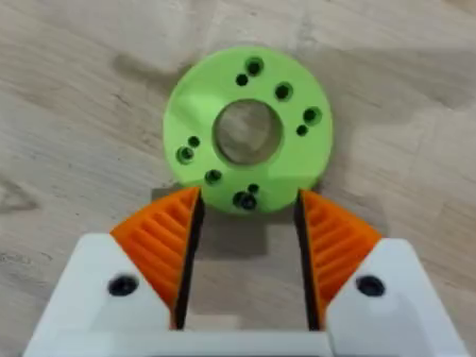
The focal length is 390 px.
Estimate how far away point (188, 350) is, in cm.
10.6
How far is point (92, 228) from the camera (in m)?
0.233
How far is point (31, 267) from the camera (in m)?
0.239
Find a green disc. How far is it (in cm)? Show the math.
Location: (244, 73)
Endpoints: (164, 130), (332, 130)
Size in pixels = 332 − 164 = 168 px
Actual size ≈ 8.7 cm
Distance from the camera = focal length × actual size / size in pixels = 390 × 8.7 / 168 = 20.2 cm
